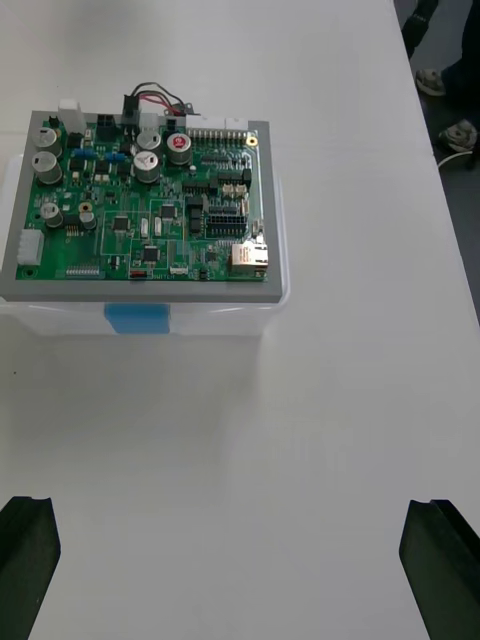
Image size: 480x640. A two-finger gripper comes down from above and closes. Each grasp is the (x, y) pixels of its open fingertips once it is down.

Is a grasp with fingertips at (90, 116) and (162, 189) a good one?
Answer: No

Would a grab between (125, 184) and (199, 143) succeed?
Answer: Yes

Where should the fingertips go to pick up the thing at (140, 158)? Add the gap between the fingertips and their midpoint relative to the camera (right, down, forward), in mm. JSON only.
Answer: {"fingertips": [[115, 103], [180, 175]], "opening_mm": 88, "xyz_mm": [-68, -143, 304]}

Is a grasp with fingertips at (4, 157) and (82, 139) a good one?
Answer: No

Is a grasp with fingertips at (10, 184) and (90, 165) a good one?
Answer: Yes

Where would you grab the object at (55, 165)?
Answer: [[28, 174], [71, 169]]

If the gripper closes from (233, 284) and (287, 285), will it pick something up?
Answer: No

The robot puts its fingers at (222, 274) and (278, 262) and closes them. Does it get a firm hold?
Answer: Yes

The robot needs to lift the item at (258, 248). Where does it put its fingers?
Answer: [[248, 237], [248, 287]]

